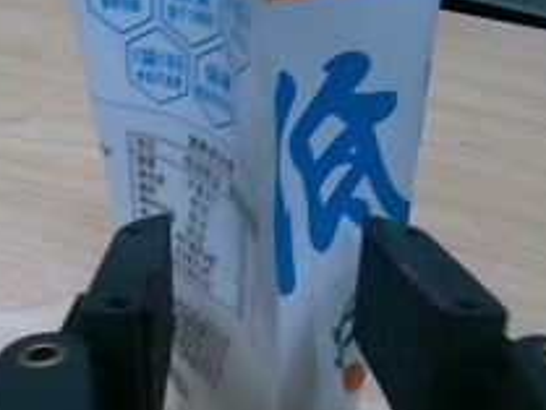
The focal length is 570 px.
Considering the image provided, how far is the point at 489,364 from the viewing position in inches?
2.99

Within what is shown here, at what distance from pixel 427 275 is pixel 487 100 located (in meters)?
0.301

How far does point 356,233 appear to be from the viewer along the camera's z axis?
4.06 inches

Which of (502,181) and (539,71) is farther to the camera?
(539,71)

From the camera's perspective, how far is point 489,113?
1.137ft

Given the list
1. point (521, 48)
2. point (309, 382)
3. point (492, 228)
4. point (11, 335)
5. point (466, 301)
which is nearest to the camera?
point (466, 301)

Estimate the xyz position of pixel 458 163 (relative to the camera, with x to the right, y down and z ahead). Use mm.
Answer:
(94, -21, 304)

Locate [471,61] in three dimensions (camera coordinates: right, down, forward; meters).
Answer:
(0.128, -0.093, 0.391)

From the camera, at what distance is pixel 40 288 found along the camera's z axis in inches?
8.12

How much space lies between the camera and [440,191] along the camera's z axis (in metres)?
0.285

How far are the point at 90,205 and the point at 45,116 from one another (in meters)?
0.072

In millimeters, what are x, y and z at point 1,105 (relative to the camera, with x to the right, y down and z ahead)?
(-141, -52, 285)

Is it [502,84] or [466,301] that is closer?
[466,301]

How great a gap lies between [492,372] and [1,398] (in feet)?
0.199

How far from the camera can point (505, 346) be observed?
0.245 feet

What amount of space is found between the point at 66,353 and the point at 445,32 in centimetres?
40.6

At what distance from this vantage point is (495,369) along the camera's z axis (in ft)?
0.249

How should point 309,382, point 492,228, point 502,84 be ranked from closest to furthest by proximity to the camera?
point 309,382
point 492,228
point 502,84

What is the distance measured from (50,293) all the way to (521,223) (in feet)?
0.696

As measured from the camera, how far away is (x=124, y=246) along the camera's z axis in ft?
0.291

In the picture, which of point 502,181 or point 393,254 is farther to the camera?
point 502,181

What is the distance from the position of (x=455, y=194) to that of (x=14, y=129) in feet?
0.719

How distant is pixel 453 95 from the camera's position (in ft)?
1.168
